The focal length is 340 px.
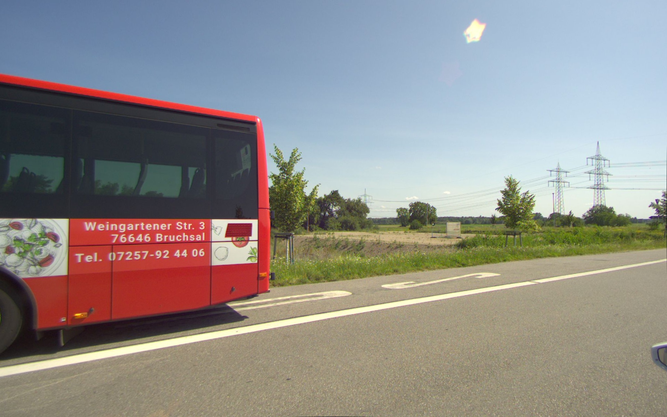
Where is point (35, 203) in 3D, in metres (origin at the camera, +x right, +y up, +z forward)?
(-3.20, 0.08, 3.65)

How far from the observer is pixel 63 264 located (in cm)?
376

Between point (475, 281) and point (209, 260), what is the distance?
5.79 metres

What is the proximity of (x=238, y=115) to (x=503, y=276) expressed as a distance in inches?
275

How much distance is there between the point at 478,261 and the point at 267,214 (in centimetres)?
883

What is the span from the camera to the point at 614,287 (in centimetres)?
711

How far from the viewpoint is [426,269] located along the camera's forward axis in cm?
961

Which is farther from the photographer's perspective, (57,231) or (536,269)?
(536,269)

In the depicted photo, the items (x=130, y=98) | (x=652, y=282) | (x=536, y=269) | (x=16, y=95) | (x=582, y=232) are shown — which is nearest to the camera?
(x=16, y=95)

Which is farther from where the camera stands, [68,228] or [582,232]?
[582,232]

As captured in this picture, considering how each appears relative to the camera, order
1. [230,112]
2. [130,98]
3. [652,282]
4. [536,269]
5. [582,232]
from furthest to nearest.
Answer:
[582,232] → [536,269] → [652,282] → [230,112] → [130,98]

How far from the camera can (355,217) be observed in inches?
3103

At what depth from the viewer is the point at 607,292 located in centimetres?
658

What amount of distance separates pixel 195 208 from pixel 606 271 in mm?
10254

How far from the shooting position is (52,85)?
3880 millimetres

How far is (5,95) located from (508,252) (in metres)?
15.1

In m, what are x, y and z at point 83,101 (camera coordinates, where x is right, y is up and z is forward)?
(-2.93, 1.22, 3.98)

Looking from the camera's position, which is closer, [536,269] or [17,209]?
[17,209]

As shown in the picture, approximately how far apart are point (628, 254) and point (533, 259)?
15.4 ft

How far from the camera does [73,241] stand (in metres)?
3.74

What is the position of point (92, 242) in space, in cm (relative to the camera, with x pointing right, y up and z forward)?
(-279, -34, 392)

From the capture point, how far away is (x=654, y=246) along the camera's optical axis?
16659 millimetres

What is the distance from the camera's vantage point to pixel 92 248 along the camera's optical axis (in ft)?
12.9
